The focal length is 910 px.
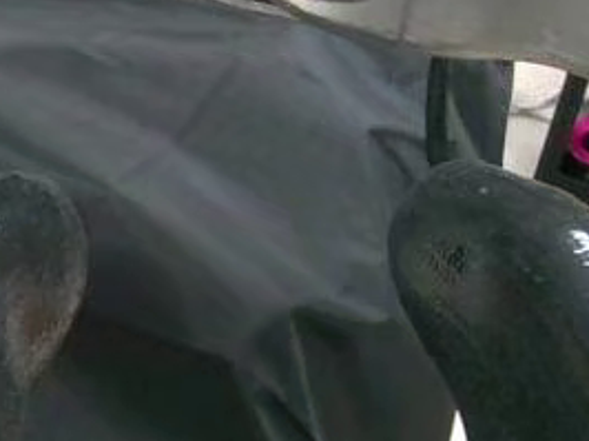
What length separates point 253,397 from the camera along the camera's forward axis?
255 mm

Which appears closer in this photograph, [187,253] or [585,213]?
[585,213]

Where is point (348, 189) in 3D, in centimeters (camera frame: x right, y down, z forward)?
(1.9, -1.2, 33.7)

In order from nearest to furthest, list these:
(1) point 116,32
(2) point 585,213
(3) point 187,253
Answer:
(2) point 585,213, (3) point 187,253, (1) point 116,32

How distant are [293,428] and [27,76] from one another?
0.174 meters

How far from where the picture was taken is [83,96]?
338mm

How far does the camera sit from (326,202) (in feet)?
1.071

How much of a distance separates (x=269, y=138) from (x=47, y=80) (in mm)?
89

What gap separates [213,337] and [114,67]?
0.473 ft

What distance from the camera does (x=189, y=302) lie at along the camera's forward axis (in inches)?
10.57

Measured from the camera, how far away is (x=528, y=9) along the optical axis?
120mm

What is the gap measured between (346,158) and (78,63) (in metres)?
0.113

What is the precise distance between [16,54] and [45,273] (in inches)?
11.27

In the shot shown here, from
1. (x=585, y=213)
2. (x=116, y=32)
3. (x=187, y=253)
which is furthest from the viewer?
(x=116, y=32)

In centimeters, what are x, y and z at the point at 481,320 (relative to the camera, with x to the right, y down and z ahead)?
(1.6, 0.9, 8.5)

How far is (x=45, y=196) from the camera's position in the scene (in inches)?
3.66

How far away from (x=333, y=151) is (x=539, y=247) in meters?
0.275

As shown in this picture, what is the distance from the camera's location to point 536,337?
75 millimetres

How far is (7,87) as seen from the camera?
13.12 inches

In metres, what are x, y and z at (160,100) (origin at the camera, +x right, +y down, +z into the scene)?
(-0.053, -0.047, 0.348)

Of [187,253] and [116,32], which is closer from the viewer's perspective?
[187,253]

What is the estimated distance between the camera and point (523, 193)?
0.283 feet
